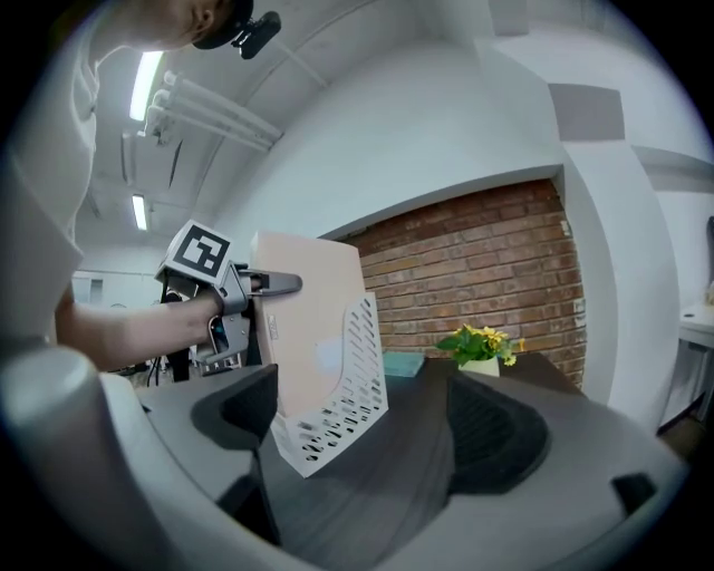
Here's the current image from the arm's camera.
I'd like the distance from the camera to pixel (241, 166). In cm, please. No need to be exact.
185
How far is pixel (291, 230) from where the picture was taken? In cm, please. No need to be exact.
103
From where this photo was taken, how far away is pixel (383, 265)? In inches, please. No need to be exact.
32
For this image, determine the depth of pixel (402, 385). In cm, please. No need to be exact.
50
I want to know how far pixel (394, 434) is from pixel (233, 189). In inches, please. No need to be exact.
124
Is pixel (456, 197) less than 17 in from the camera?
no
